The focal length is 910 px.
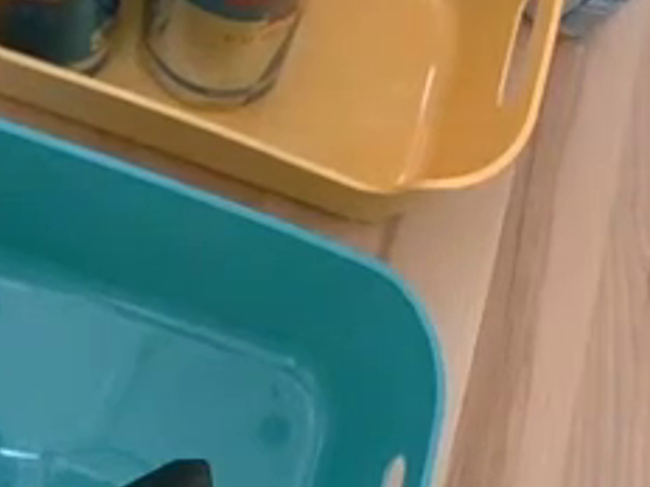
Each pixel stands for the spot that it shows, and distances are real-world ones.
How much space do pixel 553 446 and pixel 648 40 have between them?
0.637 feet

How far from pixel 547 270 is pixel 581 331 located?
2.9 cm

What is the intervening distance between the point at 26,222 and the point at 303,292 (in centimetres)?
8.7

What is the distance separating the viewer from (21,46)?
30.5 cm

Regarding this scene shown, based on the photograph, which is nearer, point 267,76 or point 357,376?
point 357,376

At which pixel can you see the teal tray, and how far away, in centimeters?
(346, 418), 30.8 centimeters

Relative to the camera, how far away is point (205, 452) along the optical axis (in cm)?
31.0

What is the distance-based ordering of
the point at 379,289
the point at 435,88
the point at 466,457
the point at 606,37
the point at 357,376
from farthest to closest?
the point at 606,37 > the point at 435,88 > the point at 466,457 > the point at 357,376 > the point at 379,289

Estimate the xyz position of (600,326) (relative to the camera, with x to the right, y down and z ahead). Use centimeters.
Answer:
(11.4, 3.4, 36.5)

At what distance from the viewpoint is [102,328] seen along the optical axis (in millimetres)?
315

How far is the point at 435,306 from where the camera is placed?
1.146ft

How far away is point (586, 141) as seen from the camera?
389 millimetres

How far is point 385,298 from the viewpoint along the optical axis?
264 mm

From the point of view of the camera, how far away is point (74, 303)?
315mm

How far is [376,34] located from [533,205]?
94 millimetres

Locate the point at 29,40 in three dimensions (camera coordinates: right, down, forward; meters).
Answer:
(-0.092, -0.063, 0.304)

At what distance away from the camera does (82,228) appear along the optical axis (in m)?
0.283
